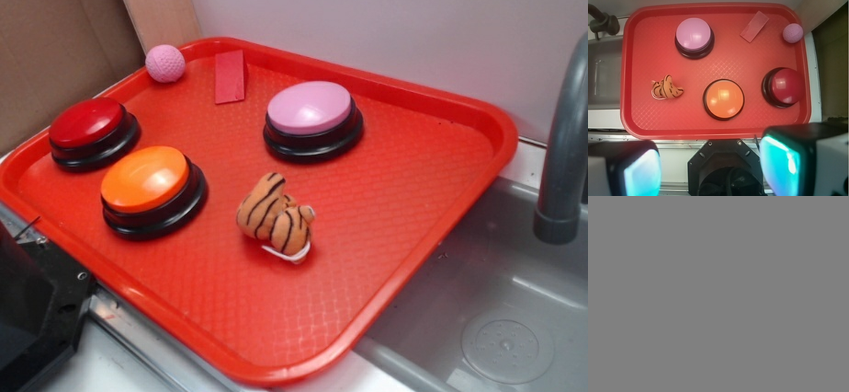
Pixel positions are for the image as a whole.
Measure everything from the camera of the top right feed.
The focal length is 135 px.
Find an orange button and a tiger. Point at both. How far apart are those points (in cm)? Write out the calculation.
Orange button: at (724, 99), depth ≈ 25.8 cm
Tiger: at (667, 87), depth ≈ 24.9 cm
Offset across the image ≈ 10.7 cm
Depth offset = 25.8 − 24.9 = 0.9 cm
Total distance = √(offset across the image² + depth offset²) = √(10.7² + 0.9²) = 10.7 cm
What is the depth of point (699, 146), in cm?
28.8
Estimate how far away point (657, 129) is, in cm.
28.8
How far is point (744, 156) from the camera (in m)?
0.269
